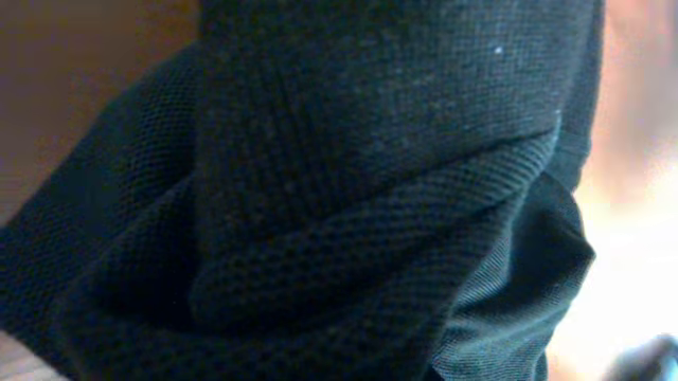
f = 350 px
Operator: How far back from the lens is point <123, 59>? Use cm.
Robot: 7.8
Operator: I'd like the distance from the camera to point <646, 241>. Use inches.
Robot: 12.7
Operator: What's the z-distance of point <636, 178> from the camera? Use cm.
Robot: 26.6
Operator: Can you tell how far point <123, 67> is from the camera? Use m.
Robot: 0.078
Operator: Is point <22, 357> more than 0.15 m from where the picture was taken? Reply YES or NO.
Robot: NO
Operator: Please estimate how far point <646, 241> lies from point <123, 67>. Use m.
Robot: 0.425
